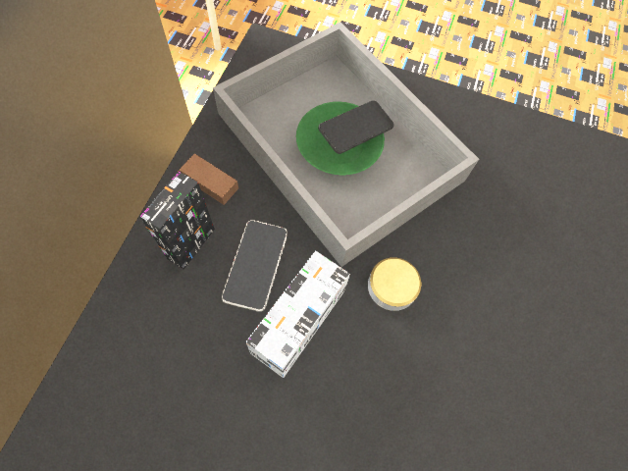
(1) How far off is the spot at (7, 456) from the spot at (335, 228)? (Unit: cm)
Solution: It's about 58.5 centimeters.
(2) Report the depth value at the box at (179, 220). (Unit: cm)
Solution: 69.8 centimeters.
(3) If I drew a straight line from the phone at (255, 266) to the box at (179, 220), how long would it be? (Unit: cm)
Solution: Just about 16.6 centimeters.
